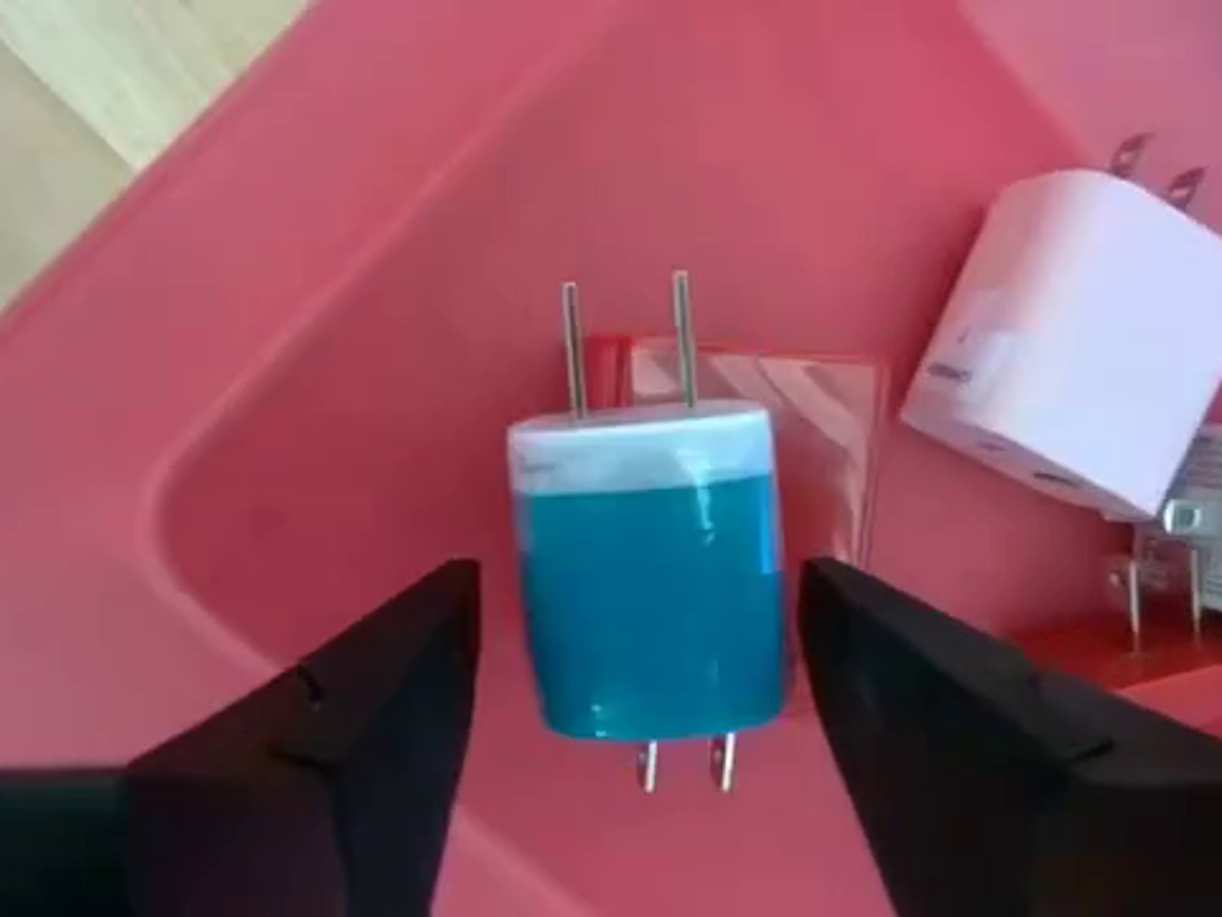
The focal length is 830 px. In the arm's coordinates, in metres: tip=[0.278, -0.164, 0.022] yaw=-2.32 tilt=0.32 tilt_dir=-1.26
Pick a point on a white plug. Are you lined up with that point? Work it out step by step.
White plug: pixel (1083, 337)
Spot straight below the gripper: (652, 597)
Error right in the picture ≈ 0.071 m
Error up in the picture ≈ 0.036 m
Picture right, in the arm's axes = (cos(yaw), sin(yaw)) = (cos(-2.32), sin(-2.32)) = (-0.681, -0.732)
Picture up, in the arm's axes = (-sin(yaw), cos(yaw)) = (0.732, -0.681)
Move = error right × picture right + error up × picture up = 0.071 × (-0.681, -0.732) + 0.036 × (0.732, -0.681) = (-0.022, -0.076) m
New position = tip + move = (0.278, -0.164) + (-0.022, -0.076) = (0.256, -0.240) m
Length of the move = √((-0.022)² + (-0.076)²) = 0.079 m
Lined up (within 0.02 m)? 0.079 ≥ 0.02, so no
